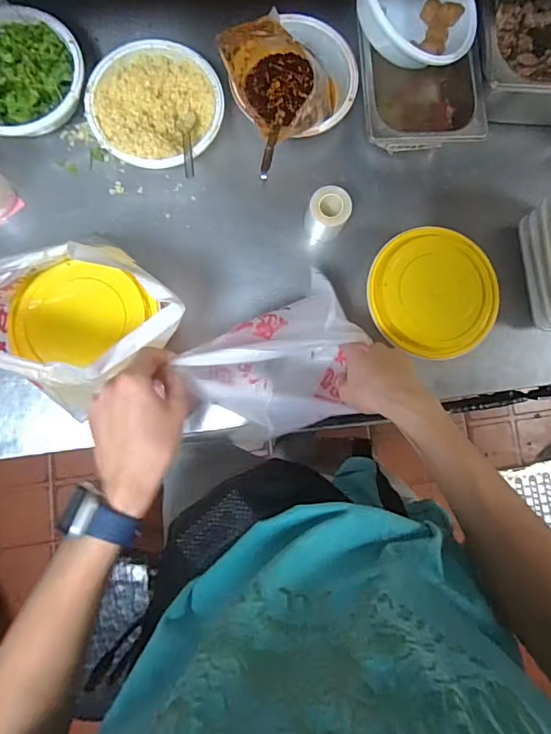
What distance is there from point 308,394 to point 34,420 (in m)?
0.35

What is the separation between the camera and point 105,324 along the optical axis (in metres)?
0.59

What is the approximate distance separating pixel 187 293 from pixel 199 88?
11.23 inches

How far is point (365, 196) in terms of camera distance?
2.157 feet

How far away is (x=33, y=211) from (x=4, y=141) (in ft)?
0.35

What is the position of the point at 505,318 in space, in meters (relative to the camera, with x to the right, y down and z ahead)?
(0.342, -0.076, 0.677)

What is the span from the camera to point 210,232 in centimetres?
64.9

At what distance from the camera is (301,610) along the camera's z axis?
35.9cm

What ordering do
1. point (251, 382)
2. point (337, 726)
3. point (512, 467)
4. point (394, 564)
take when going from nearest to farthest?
point (337, 726), point (394, 564), point (251, 382), point (512, 467)

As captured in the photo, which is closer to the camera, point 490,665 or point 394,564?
point 490,665

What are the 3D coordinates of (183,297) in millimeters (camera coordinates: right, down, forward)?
(-124, -102, 660)

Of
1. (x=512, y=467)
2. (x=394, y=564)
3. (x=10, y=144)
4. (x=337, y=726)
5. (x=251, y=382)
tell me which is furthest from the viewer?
(x=512, y=467)

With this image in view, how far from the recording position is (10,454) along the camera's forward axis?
66.3 centimetres

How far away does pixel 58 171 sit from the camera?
64.5 centimetres

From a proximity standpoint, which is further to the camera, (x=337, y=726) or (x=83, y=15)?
(x=83, y=15)

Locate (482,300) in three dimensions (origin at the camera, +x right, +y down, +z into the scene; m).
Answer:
(0.270, -0.089, 0.590)

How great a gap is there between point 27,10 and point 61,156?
0.18 m

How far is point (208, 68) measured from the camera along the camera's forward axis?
0.58 m

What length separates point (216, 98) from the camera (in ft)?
1.96

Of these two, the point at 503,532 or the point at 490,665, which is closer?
the point at 490,665

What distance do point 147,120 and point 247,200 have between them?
169 millimetres

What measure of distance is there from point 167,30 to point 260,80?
0.17 m

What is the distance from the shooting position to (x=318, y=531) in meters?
0.42
